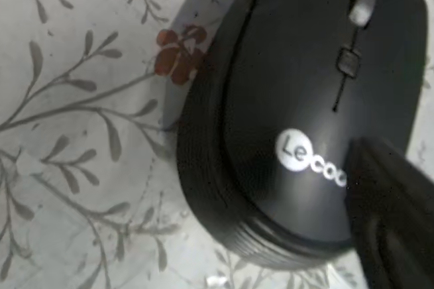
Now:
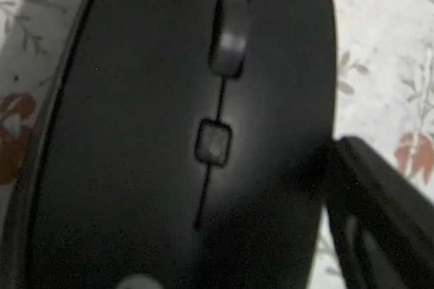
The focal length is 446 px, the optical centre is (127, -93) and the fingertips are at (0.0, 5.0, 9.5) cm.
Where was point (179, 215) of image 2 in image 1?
[324, 100]
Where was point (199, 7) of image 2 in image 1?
out of view
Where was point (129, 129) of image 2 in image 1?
[291, 42]
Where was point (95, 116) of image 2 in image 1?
[270, 29]
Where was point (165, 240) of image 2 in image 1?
[313, 113]
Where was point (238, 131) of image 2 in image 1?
[364, 60]
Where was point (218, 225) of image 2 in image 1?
[348, 113]
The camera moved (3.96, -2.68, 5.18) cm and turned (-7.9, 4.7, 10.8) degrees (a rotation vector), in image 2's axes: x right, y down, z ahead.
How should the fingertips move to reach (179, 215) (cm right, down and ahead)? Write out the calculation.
In image 1: (324, 100)
Lens distortion: small
With the camera's turn undone = (324, 100) rotated by (7.9, -4.7, -10.8) degrees = (299, -7)
Parallax in y = -7 − 215 = -222 px
Pixels from centre = -7 − (-93) = 86 px
Depth = (focal length × move down − pixels from centre × move ahead) / parallax = (446 × (-2.68) − 86 × 5.18) / (-222) = (-1195.28 − 445.48) / (-222) = -1640.76 / (-222) = 7.4 cm
Right of the camera ≈ 0.9 cm
Down from the camera ≈ 4.8 cm
Offset = (right, down, depth) − fingertips = (0.9, 4.8, 7.4) − (0.0, 5.0, 9.5) = (0.9, -0.2, -2.1) cm
Between the fingers? maybe
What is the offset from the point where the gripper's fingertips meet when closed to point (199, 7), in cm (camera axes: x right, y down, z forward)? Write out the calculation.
In image 1: out of view, so can't triangulate
Depth by eye ≈ 8.7 cm
Right of the camera = (x − centre x) × depth / focal length = (199 − 127) × 8.7 / 446 = 1.4 cm
Down from the camera = (y − centre y) × depth / focal length = (7 − (-93)) × 8.7 / 446 = 2.0 cm
Offset = (right, down, depth) − fingertips = (1.4, 2.0, 8.7) − (0.0, 5.0, 9.5) = (1.4, -3.0, -0.8) cm
Between the fingers? no
